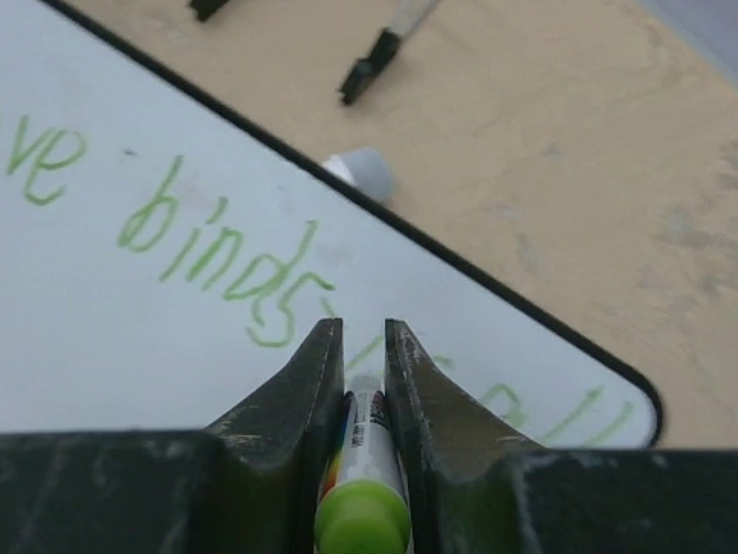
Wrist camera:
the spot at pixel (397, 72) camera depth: 19.4 in
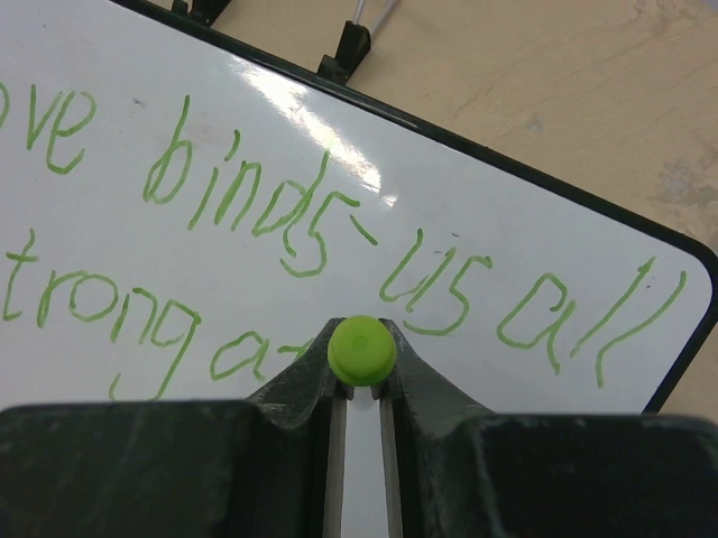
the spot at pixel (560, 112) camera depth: 13.5 in
